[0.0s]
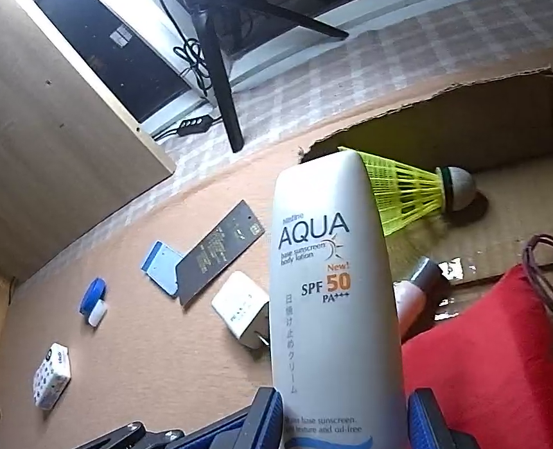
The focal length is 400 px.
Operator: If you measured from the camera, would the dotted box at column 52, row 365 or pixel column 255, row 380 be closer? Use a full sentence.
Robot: Between the dotted box at column 52, row 365 and pixel column 255, row 380, the lens is nearest to pixel column 255, row 380.
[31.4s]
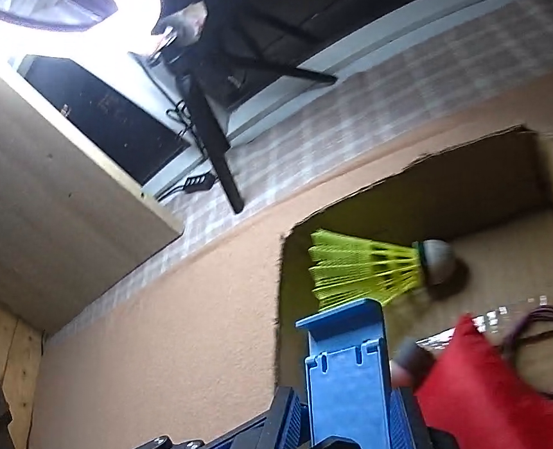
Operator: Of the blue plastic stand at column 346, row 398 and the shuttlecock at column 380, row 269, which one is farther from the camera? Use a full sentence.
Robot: Looking at the shuttlecock at column 380, row 269 and the blue plastic stand at column 346, row 398, the one further back is the shuttlecock.
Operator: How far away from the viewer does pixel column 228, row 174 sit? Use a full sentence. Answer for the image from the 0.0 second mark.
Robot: The depth of pixel column 228, row 174 is 39.8 centimeters.
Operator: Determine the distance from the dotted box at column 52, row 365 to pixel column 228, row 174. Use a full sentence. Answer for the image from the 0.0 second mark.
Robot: The Euclidean distance from the dotted box at column 52, row 365 to pixel column 228, row 174 measures 30.8 centimeters.
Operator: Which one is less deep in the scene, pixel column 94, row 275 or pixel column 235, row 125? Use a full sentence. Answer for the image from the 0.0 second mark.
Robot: Depth-wise, of pixel column 94, row 275 and pixel column 235, row 125, the nearer is pixel column 235, row 125.
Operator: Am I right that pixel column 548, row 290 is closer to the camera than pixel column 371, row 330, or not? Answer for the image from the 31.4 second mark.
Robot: no
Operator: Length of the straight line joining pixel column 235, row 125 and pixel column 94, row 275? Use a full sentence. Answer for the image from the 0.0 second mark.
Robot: The distance of pixel column 235, row 125 from pixel column 94, row 275 is about 27.5 centimeters.
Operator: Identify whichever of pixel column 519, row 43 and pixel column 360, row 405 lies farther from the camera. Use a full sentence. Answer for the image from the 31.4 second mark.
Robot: When pixel column 519, row 43 and pixel column 360, row 405 are compared by camera distance, the farther is pixel column 519, row 43.
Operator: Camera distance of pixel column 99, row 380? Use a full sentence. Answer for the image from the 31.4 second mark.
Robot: The range from the camera to pixel column 99, row 380 is 49.7 centimeters.
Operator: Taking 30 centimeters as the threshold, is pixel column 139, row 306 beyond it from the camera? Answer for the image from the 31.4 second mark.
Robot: yes
